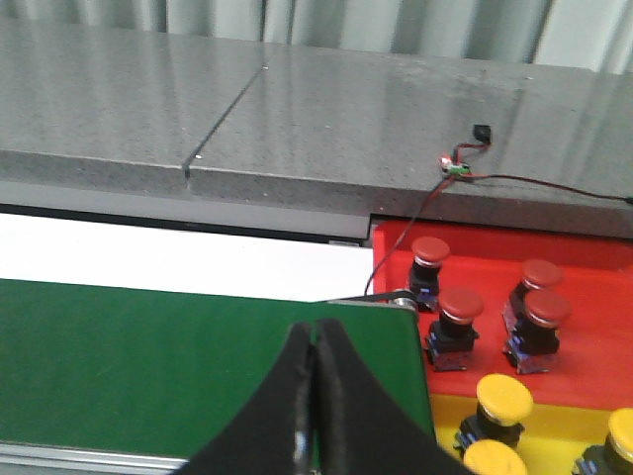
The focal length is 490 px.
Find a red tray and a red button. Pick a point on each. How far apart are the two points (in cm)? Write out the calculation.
Red tray: at (591, 375), depth ≈ 45.4 cm
Red button: at (431, 249), depth ≈ 47.9 cm
Difference in the image plane ≈ 18.2 cm
Depth difference = 47.9 − 45.4 = 2.5 cm
Total distance = √(difference in the image plane² + depth difference²) = √(18.2² + 2.5²) = 18.4 cm
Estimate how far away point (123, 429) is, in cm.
31.3
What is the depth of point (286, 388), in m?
0.08
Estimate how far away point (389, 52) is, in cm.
110.5
